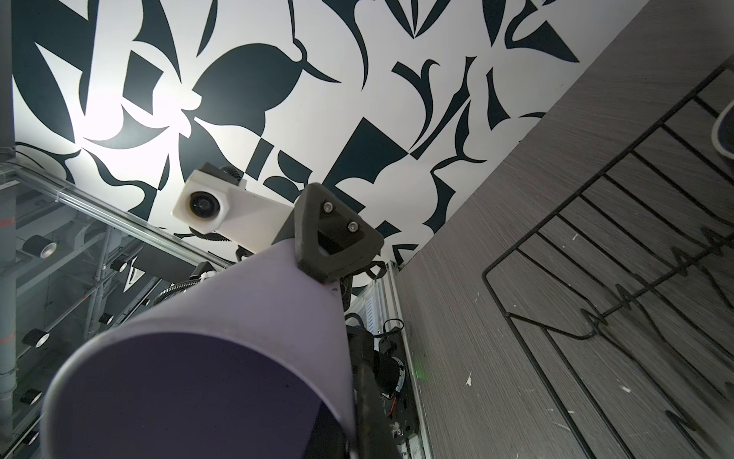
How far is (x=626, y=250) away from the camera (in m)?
0.300

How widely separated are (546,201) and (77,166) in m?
1.003

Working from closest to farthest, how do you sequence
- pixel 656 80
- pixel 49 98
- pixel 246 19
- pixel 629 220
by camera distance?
pixel 629 220, pixel 656 80, pixel 246 19, pixel 49 98

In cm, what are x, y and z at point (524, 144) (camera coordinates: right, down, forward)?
(35.1, -16.5, 51.7)

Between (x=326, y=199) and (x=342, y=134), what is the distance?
18.65 inches

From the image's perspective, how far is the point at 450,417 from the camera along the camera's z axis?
38.8cm

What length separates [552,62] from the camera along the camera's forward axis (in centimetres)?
52.6

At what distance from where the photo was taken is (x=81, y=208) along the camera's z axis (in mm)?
644

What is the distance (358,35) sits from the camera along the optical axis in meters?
0.502

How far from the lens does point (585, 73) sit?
467 mm

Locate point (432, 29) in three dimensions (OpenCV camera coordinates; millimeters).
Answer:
(160, -367, 498)

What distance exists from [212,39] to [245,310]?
615 millimetres

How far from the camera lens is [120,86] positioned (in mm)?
537

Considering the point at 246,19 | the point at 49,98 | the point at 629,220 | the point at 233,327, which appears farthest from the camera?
the point at 49,98

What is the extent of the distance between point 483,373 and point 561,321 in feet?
0.412

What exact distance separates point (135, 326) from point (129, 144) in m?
0.732

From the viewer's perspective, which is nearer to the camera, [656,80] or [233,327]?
[233,327]

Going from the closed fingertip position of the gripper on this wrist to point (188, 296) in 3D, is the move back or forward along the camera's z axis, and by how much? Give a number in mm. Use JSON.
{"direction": "back", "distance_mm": 18}

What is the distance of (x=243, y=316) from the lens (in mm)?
70

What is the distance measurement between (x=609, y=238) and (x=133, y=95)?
85.8 centimetres

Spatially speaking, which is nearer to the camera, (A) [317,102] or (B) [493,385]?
(B) [493,385]

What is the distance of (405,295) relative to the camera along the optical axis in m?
0.634

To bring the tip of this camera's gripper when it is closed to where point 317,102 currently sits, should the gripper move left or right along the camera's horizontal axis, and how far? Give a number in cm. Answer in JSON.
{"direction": "left", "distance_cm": 7.2}

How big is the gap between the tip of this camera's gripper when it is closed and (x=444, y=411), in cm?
40.4

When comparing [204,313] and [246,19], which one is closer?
[204,313]

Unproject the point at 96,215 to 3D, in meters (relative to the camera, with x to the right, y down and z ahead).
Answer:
(-0.646, -0.040, 0.653)

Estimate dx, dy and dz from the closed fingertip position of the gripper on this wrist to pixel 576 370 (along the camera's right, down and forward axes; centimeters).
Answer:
(25.6, 9.6, 19.5)
